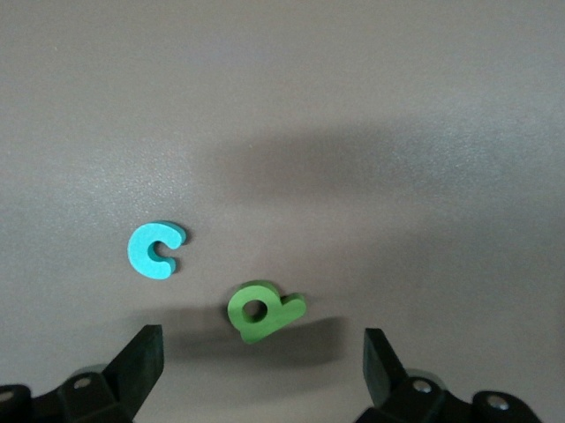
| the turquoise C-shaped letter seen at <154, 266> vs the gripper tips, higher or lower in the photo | higher |
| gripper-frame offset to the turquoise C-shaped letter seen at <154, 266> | left by 4.7 cm, up by 4.1 cm, back by 1.3 cm |
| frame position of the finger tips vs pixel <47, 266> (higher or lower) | lower |
